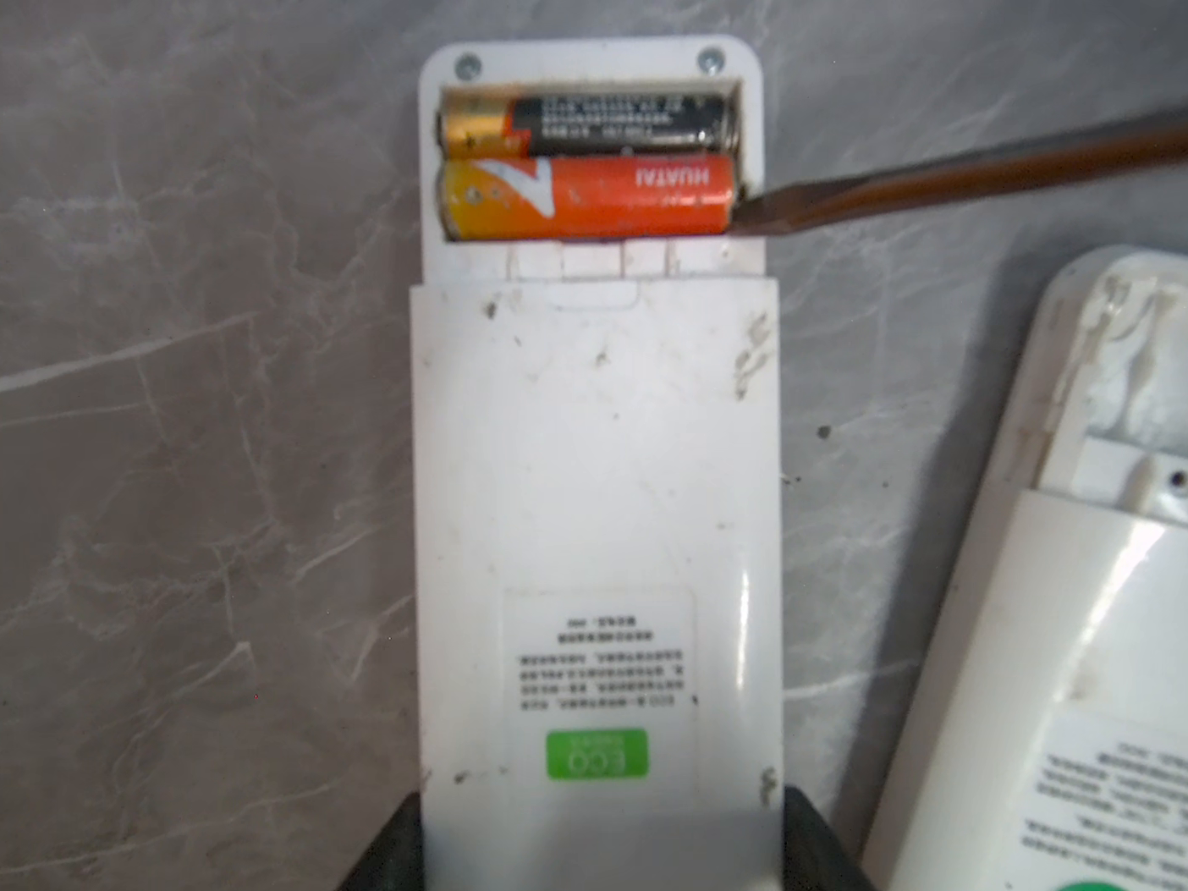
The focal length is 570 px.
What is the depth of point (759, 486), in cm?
8.2
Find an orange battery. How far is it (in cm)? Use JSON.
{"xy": [611, 195], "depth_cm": 8.3}
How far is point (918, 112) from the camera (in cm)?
9.1
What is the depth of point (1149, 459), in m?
0.08
